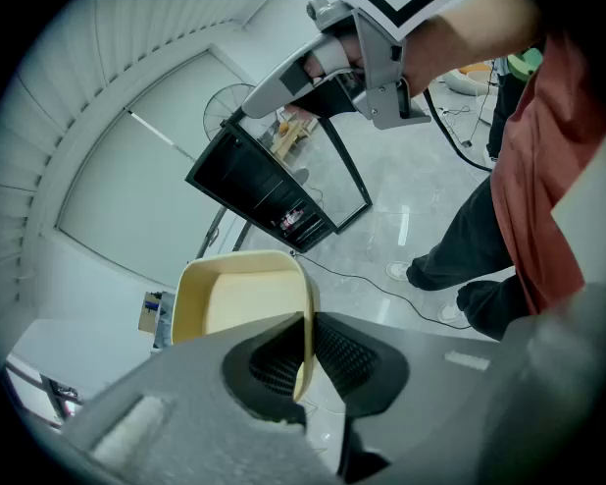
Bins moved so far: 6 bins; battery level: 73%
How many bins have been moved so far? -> So far, 6 bins have been moved.
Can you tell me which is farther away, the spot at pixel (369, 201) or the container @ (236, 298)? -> The spot at pixel (369, 201).
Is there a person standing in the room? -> Yes, someone is standing on the right side of the view.
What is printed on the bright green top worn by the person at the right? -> The top worn by the person at the right is reddish, not bright green.
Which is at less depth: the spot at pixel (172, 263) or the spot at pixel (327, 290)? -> The spot at pixel (327, 290).
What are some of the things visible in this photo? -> Gripper jaws, a cream bin, a black-framed cabinet, a fan, a person, cables
